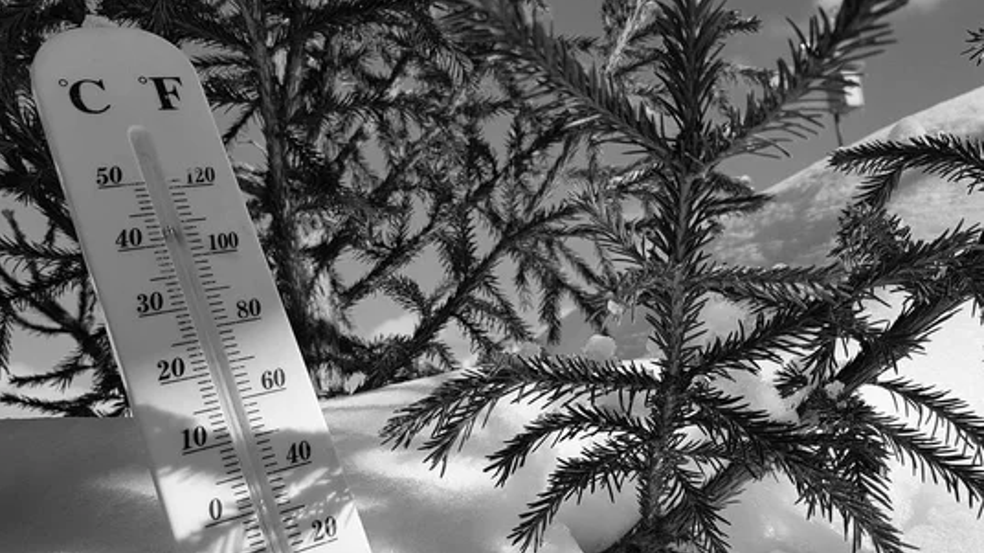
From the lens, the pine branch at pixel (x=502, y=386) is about two hundred ninety-one millimetres away.
